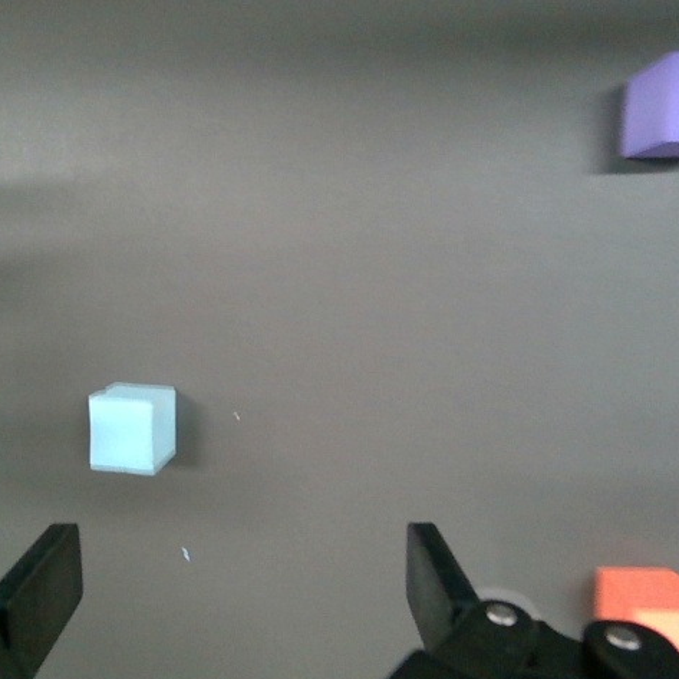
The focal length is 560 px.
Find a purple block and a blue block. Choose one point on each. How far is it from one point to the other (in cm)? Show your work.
Purple block: at (675, 99), depth ≈ 38.4 cm
Blue block: at (132, 417), depth ≈ 44.6 cm
Offset in the image plane ≈ 45.5 cm
Depth offset = 44.6 - 38.4 = 6.2 cm
Total distance = √(offset in the image plane² + depth offset²) = √(45.5² + 6.2²) = 45.9 cm
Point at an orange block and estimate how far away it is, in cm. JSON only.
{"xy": [653, 596], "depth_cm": 45.6}
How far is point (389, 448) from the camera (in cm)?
49.8
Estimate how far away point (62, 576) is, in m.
0.140
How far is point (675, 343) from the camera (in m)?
0.458
